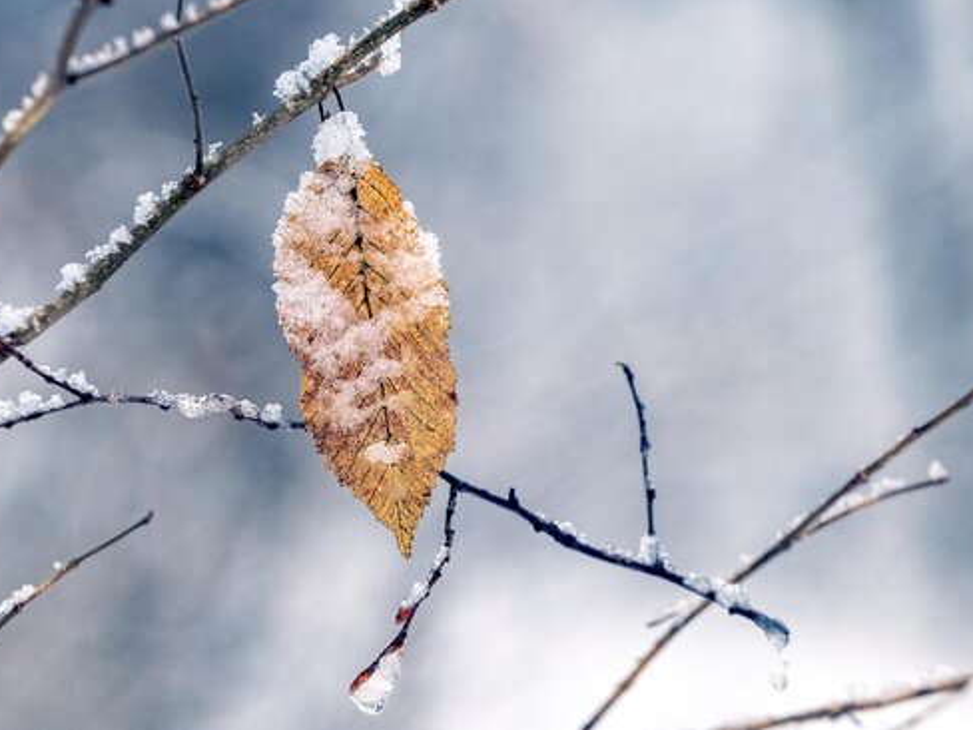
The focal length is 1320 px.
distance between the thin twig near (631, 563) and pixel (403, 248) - 6.2 centimeters
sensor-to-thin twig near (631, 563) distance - 19.8 centimeters
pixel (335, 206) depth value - 21.9 centimeters
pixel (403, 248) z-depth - 21.5 centimeters
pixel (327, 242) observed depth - 21.6 centimeters
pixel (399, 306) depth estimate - 21.3 centimeters
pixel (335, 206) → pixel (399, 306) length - 2.1 centimeters
